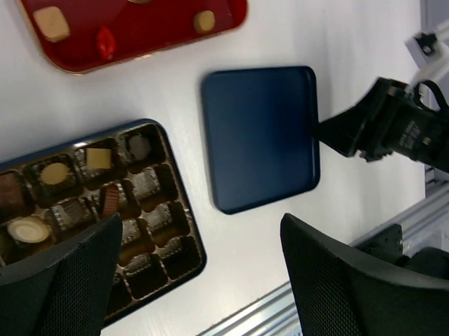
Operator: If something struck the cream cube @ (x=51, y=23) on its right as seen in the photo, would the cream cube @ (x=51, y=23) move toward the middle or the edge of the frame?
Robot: the edge
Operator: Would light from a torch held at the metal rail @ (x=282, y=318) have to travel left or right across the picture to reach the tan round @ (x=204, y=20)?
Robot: left
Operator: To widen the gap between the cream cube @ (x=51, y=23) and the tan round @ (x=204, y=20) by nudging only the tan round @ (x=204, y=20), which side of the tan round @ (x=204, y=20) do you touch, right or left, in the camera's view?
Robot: left
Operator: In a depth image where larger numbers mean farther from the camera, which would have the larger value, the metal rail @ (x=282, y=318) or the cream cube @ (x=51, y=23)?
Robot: the metal rail
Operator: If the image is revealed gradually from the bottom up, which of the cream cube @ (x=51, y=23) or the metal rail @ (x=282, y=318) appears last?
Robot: the cream cube
